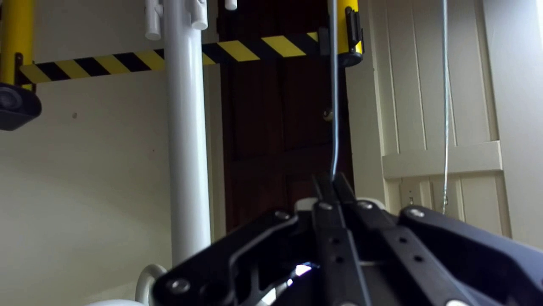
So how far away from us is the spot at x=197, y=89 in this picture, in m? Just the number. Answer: 0.329
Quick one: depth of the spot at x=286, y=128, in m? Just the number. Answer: 1.467
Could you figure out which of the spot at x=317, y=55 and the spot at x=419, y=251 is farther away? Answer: spot at x=317, y=55
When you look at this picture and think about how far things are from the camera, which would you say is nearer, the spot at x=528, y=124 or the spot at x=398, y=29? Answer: spot at x=528, y=124
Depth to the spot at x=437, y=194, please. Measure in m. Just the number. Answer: 0.951
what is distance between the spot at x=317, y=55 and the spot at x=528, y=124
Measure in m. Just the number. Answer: 0.571
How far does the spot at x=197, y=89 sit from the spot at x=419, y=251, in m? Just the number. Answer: 0.284
